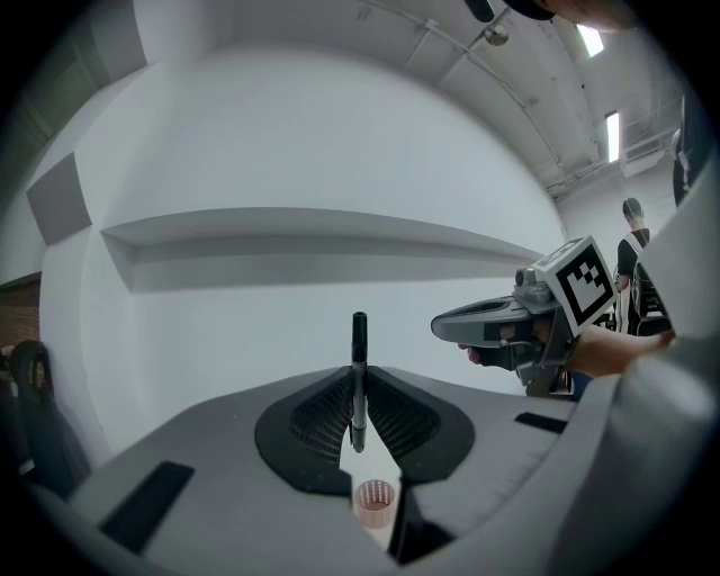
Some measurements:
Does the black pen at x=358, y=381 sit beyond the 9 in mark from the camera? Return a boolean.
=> False
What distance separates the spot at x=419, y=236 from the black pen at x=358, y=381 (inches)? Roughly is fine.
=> 23 in.
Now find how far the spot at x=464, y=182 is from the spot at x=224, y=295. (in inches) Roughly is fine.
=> 39 in.
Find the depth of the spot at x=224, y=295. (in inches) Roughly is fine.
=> 16 in.
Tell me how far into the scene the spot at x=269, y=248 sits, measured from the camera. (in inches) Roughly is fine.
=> 18 in.
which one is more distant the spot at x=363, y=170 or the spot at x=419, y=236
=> The spot at x=419, y=236.
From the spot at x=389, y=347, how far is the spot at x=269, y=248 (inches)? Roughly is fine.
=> 20 in.
